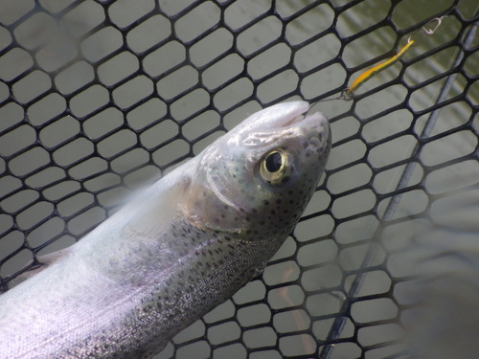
<question>length the yellow lure please
Use m.</question>
<answer>0.030 m</answer>
<question>Please report the distance between the lens and the yellow lure. Use m.</question>
<answer>0.245 m</answer>
